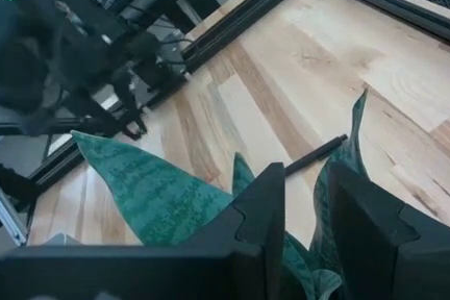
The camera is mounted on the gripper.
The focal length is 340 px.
Prompt: If the image gets a direction arrow showing which way the leaf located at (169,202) must move to reach the gripper, does it point left or right?
Response: right

Prompt: Would a small rightward shift of the gripper, as seen by the wrist camera, take it toward or away from the leaf?
Response: away from

